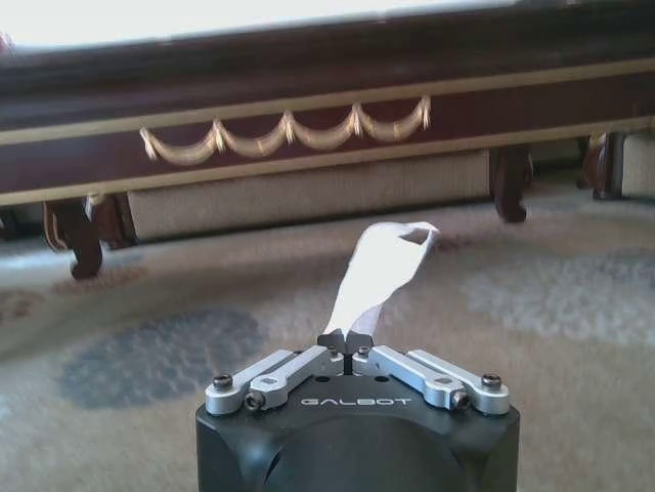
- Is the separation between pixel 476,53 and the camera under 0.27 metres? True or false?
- false
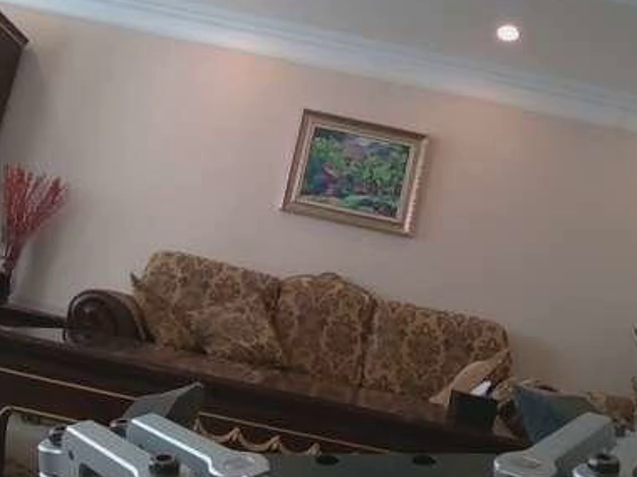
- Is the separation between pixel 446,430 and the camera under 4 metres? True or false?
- true
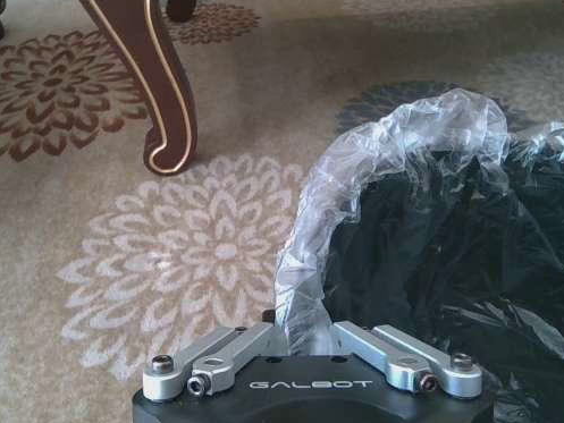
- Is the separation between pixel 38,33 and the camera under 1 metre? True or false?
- false
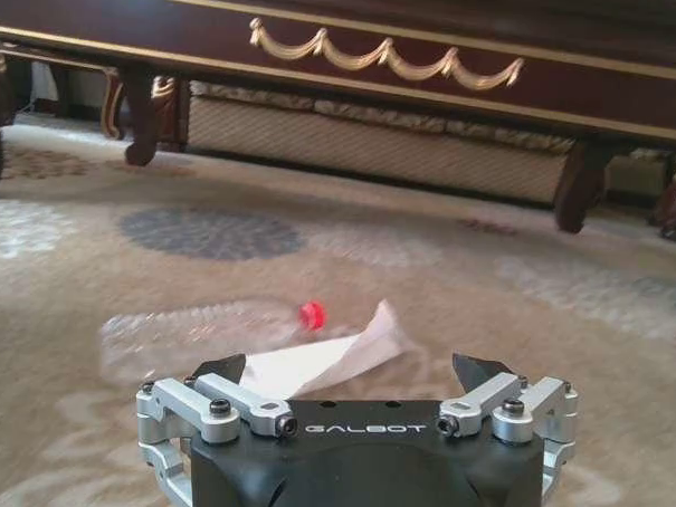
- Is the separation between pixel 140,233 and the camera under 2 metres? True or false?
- true
